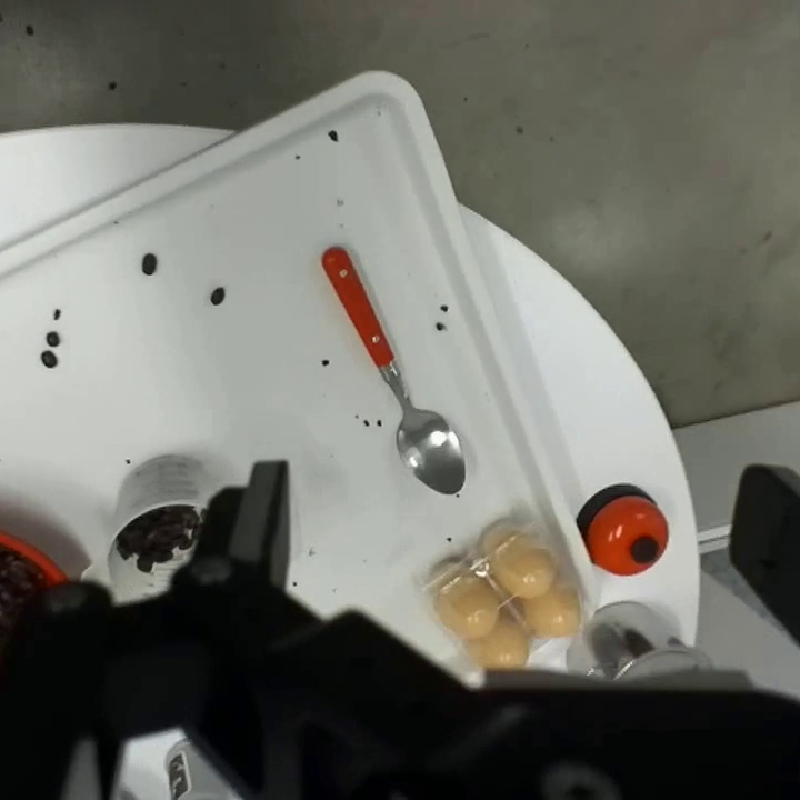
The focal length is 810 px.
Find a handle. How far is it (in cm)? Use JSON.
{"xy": [337, 262], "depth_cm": 52.5}
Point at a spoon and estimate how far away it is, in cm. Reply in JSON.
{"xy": [426, 440], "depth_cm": 58.5}
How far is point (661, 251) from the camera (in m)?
1.609
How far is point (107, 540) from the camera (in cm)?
54.7
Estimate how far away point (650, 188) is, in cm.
155.5
